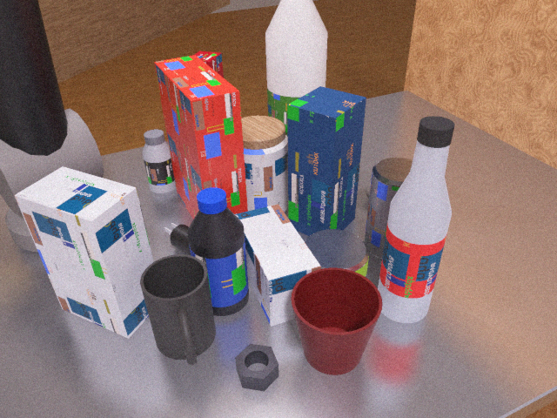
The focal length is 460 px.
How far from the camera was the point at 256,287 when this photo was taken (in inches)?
21.69

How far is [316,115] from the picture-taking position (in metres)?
0.543

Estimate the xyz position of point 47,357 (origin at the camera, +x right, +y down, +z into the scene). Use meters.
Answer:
(-0.247, 0.158, 0.496)

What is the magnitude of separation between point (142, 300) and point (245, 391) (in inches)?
6.12

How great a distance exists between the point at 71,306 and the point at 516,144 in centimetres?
77.7

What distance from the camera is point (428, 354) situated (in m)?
0.489

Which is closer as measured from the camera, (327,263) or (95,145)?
(327,263)

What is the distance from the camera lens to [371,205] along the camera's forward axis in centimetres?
58.4

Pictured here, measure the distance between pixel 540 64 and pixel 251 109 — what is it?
219.2 cm

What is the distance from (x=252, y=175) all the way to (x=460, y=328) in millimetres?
319

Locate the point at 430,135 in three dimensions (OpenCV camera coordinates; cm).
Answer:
(13.3, -6.4, 40.7)

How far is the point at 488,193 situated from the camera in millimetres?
732

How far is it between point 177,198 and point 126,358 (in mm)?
302

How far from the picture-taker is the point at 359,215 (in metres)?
0.692

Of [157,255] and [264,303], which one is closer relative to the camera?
[264,303]

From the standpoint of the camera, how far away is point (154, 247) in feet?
2.100

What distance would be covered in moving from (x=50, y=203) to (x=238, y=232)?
185mm

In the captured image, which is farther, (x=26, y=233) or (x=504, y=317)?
(x=26, y=233)

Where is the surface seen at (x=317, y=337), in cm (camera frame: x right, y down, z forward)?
(3.6, 11.8, 42.9)

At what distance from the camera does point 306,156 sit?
1.913ft

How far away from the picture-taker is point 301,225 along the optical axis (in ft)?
2.137
